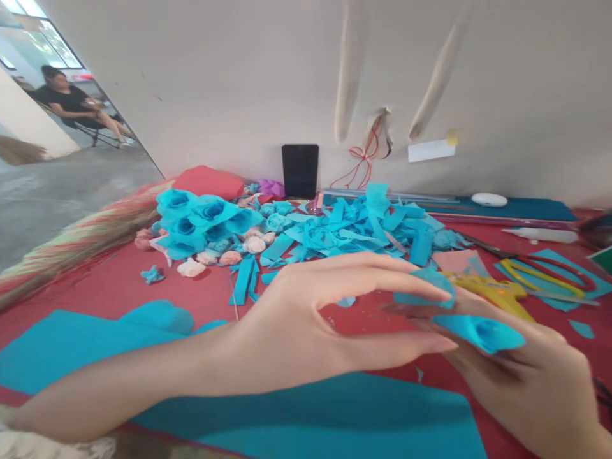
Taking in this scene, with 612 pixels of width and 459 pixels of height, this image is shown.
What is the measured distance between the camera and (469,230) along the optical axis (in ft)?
1.306

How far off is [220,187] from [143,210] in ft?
0.590

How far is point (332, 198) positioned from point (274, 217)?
0.163 metres

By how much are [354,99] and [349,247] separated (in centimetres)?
32.3

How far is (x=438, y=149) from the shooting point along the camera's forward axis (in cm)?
37.1

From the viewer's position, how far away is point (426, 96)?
1.017 feet

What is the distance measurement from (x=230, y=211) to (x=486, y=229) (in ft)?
1.575

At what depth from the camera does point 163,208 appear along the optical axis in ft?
0.942

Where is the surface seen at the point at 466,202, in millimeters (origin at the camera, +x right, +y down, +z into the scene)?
(361, -80, 457)

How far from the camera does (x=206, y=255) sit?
327mm

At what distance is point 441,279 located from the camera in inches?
3.87

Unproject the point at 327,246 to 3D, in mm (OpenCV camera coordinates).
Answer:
(37, 38, 342)

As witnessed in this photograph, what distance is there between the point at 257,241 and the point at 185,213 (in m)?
0.122

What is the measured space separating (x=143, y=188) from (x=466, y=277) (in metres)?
0.678

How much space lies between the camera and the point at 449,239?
0.362 m

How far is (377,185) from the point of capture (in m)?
0.375

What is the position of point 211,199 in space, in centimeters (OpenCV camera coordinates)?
(-14.6, -6.2, 30.7)

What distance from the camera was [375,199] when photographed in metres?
0.370
